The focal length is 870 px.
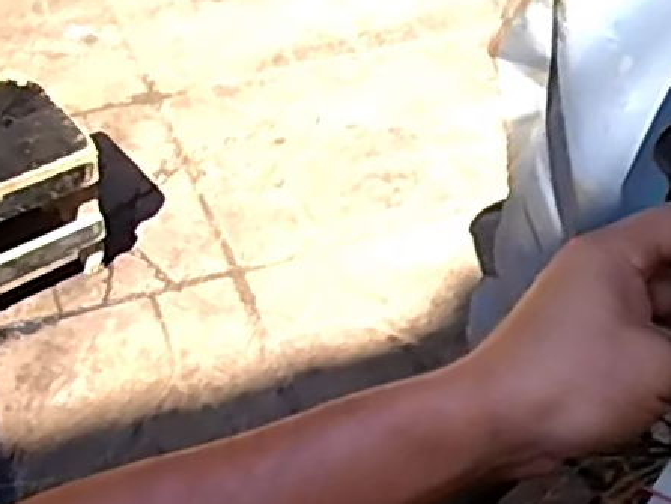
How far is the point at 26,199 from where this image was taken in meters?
1.072

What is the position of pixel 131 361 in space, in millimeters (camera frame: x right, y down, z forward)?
(-293, 158, 1217)

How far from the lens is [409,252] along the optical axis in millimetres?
1443

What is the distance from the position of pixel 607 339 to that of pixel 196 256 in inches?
41.17

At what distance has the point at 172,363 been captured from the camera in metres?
1.242

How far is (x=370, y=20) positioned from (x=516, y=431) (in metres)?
1.516

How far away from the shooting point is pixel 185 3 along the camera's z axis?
1.730 m

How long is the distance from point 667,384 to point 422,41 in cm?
147.9

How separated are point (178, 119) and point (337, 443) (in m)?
1.258

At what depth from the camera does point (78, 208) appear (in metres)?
1.175

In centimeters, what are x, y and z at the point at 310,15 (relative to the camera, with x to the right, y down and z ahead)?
(-5.5, -46.6, 174.8)

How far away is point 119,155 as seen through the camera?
1429 millimetres

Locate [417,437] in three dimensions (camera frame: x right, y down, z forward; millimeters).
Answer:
(29, 70, 339)

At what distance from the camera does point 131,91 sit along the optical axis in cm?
154.9

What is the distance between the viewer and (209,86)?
1581mm

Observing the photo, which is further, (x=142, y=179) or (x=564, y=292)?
(x=142, y=179)

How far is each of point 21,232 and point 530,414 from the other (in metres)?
0.920

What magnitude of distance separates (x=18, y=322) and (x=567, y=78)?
2.887 ft

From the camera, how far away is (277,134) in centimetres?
153.4
